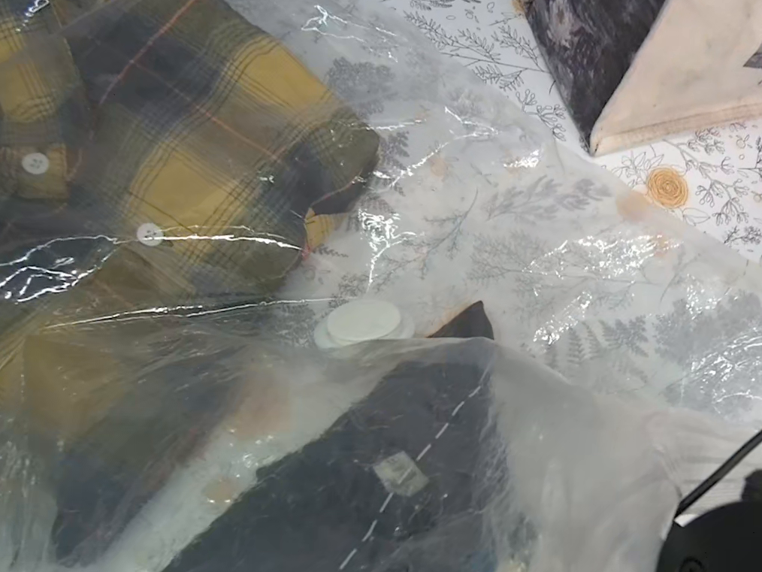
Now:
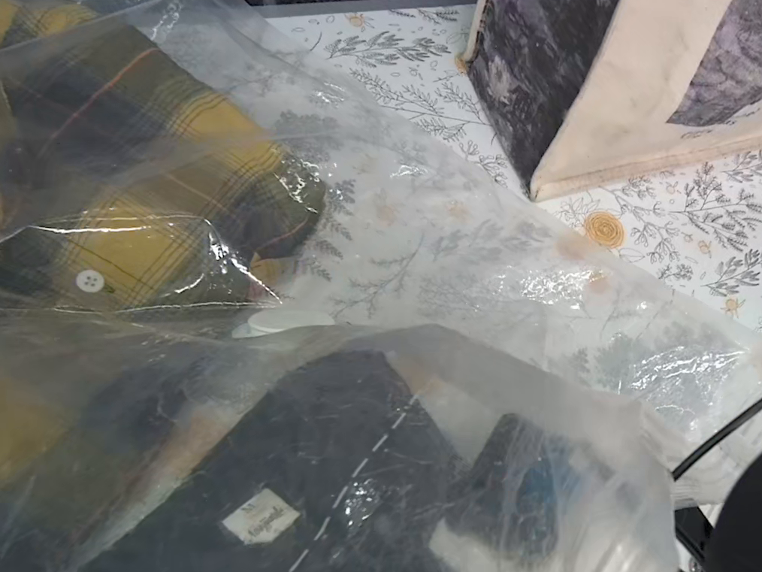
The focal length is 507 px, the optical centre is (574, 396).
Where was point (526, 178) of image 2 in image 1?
[586, 130]
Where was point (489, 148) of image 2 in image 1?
[547, 98]
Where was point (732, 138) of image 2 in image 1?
out of view
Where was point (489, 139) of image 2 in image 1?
[548, 88]
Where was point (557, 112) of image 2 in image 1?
[623, 56]
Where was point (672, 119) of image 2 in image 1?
[751, 63]
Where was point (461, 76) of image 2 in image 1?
[519, 18]
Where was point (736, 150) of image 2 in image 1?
out of view
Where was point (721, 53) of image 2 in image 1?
out of view
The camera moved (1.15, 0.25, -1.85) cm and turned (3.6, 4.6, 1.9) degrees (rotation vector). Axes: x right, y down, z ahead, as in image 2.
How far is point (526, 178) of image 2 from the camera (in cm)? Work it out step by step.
Match in image 1: (586, 130)
Lens distortion: small, but non-square pixels can throw off triangulation
Estimated depth ~ 45.8 cm
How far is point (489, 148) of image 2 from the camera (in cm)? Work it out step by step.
Match in image 1: (547, 98)
Lens distortion: small, but non-square pixels can throw off triangulation
Estimated depth ~ 46.6 cm
